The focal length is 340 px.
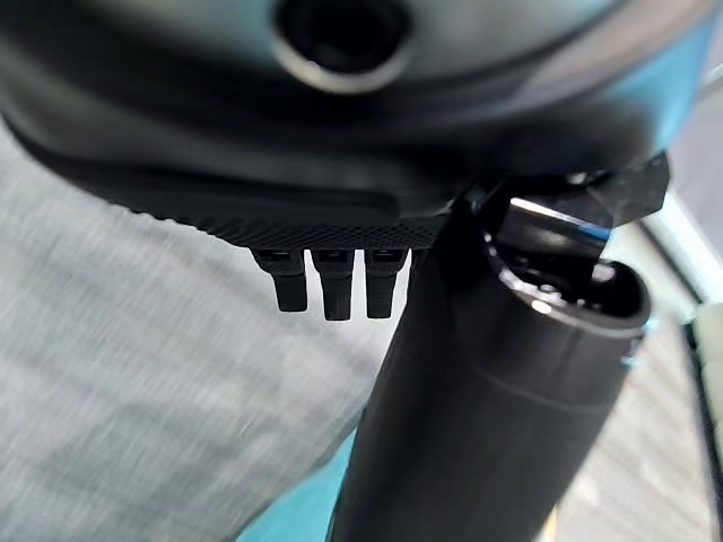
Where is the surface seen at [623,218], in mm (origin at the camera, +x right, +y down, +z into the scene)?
(45, -12, 63)

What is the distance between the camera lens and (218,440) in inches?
6.14

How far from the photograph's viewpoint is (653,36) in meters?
0.039

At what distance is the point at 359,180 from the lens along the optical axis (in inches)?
2.22

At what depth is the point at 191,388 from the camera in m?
0.156

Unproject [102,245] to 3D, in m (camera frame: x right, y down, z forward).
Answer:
(-0.123, -0.017, 0.153)

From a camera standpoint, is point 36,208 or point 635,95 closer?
point 635,95

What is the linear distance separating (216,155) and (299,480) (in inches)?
6.56

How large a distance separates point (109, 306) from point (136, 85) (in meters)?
0.136

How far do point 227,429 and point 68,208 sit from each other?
121 millimetres

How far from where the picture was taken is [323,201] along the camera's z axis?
0.061 meters

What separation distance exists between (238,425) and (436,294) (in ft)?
0.459

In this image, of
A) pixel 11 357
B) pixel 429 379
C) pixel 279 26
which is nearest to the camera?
pixel 279 26

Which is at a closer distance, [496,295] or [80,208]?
[496,295]

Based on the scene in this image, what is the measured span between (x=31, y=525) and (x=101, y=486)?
22 millimetres

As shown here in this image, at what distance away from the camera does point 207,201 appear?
2.38 inches

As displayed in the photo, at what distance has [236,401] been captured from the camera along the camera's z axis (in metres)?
0.166

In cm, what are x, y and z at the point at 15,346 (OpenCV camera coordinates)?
(-13.6, 2.3, 12.7)

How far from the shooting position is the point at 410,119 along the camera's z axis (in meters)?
0.048

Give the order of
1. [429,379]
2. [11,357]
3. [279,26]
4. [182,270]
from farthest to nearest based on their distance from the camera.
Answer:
[182,270] → [11,357] → [429,379] → [279,26]

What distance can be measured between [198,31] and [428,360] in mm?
61

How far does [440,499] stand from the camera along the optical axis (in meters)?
0.066

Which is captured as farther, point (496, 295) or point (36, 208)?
point (36, 208)
